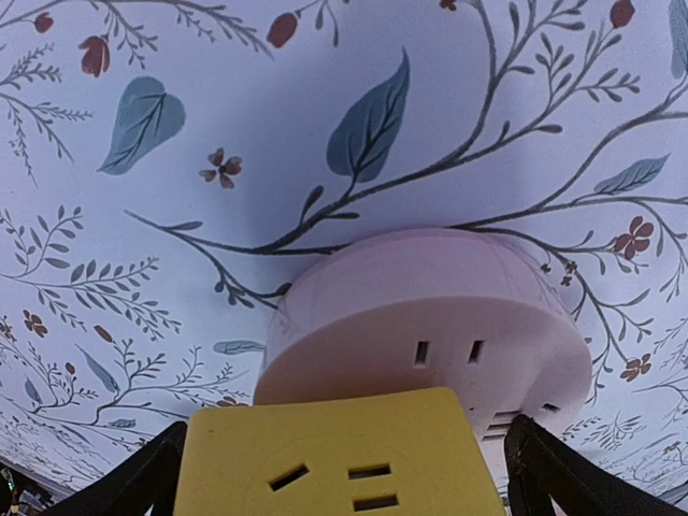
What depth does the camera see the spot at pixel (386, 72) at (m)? 0.075 metres
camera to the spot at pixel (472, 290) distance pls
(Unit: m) 0.073 metres
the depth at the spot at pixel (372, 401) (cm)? 7.4 centimetres
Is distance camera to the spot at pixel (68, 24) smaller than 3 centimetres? no
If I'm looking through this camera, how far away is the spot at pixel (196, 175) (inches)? 3.5 inches
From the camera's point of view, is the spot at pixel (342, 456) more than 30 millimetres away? yes
